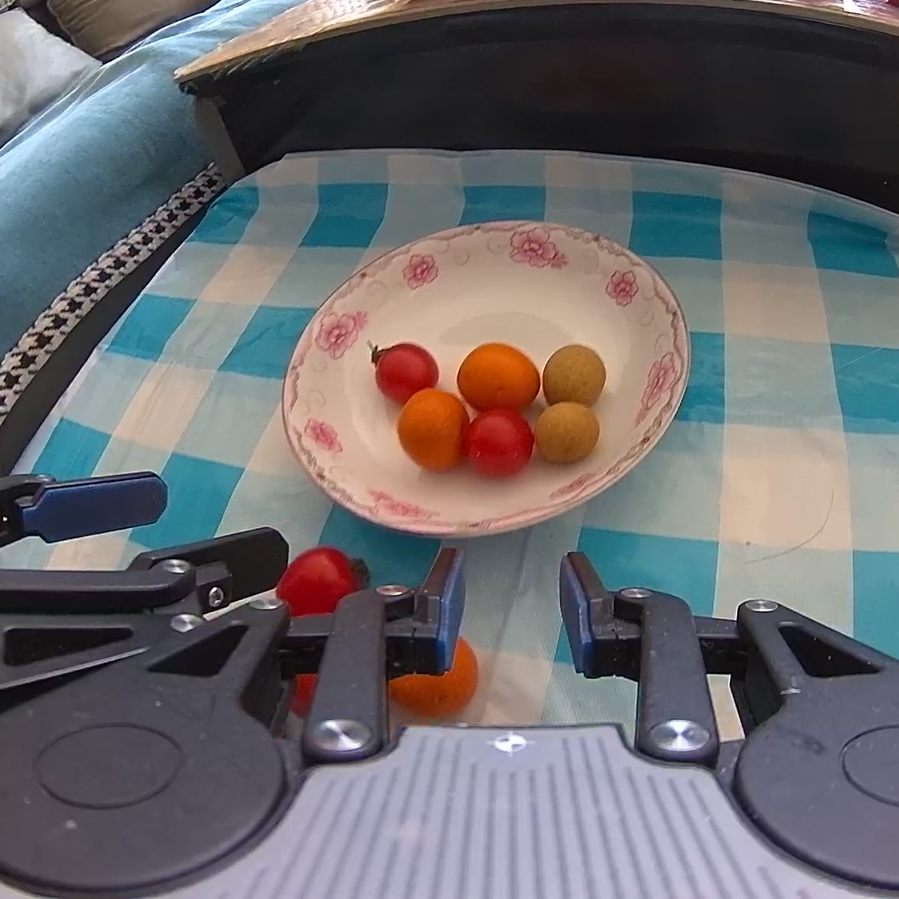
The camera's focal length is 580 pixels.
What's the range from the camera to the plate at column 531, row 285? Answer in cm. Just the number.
29.6
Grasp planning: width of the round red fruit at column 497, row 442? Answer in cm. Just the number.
2.8
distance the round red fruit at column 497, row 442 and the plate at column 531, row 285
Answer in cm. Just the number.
11.1
